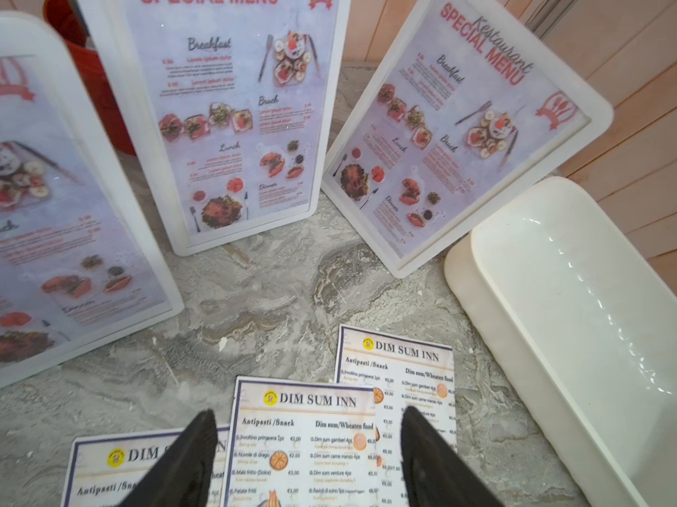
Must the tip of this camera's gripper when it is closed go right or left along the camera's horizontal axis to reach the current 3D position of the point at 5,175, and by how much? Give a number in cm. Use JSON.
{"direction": "left", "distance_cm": 14.5}

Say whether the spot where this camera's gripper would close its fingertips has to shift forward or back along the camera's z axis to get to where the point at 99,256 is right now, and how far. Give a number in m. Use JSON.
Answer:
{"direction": "forward", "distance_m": 0.078}

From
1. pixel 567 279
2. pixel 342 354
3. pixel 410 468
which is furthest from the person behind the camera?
pixel 567 279

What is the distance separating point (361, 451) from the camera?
271 millimetres

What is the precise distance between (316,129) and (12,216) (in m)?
0.22

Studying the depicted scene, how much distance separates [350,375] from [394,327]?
0.07 m

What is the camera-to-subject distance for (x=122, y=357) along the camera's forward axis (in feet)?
0.77

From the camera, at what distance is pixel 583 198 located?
1.385 ft

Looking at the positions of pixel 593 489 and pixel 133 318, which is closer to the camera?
pixel 133 318

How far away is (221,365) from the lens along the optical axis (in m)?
0.26

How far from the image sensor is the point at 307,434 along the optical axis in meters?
0.26

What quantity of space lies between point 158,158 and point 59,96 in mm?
92

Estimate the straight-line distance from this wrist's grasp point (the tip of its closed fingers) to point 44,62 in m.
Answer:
0.16

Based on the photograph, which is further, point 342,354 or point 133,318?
point 342,354

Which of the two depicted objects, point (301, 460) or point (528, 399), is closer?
point (301, 460)

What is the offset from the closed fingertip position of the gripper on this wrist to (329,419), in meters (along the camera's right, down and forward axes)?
(0.000, 0.098, 0.178)

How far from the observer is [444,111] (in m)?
0.26

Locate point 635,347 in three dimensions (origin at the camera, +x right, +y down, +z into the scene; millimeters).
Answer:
(399, 121, 431)

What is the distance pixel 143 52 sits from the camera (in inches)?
6.21

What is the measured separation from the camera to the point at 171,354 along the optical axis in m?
0.25

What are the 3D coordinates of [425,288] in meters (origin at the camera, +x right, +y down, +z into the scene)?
(0.105, 0.042, 0.367)

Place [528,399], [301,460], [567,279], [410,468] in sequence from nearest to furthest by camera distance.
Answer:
1. [410,468]
2. [301,460]
3. [528,399]
4. [567,279]

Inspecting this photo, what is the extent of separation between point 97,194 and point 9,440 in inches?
8.23

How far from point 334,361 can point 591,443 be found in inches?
9.59

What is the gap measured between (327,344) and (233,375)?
99 mm

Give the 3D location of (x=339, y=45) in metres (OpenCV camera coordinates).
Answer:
(0.000, -0.150, 0.224)

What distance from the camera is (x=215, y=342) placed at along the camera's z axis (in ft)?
0.86
